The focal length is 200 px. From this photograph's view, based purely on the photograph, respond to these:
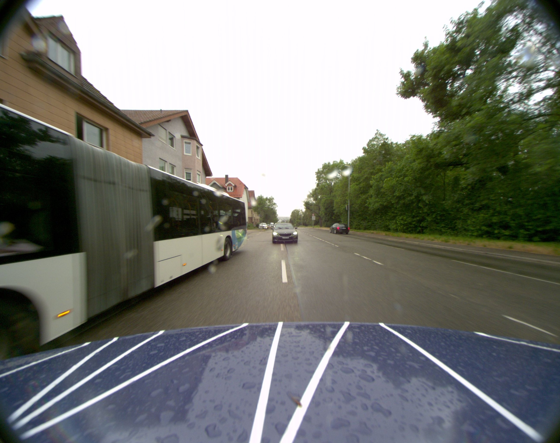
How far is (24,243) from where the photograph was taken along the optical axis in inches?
88.4

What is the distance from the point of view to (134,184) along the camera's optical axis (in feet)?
11.9

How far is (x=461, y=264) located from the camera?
8038 millimetres

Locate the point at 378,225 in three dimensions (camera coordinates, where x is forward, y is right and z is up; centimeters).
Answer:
(2773, 1374, -33)

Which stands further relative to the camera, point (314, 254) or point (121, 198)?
point (314, 254)

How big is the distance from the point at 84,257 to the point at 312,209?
252 feet

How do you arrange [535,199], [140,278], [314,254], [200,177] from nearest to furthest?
1. [140,278]
2. [314,254]
3. [535,199]
4. [200,177]

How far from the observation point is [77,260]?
2559mm

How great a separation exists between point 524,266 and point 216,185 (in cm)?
4350

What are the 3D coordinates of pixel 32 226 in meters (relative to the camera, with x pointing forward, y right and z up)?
(2.15, -2.72, -0.03)

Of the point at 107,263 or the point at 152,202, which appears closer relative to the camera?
the point at 107,263

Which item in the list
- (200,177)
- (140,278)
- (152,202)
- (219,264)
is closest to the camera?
(140,278)

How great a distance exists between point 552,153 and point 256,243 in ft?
52.2

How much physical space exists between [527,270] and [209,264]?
1148 cm

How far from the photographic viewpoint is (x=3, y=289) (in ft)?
5.99

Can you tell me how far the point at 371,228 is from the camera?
100ft

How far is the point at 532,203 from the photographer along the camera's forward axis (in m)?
11.2

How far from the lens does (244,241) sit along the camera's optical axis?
1069cm

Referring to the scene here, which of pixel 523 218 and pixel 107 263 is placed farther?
pixel 523 218

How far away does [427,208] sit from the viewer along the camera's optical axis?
17874 mm

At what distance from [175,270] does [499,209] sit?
19889 mm

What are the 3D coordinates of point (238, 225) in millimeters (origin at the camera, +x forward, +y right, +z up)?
(10302, -2227, -119)

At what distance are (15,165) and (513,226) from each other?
19823 millimetres
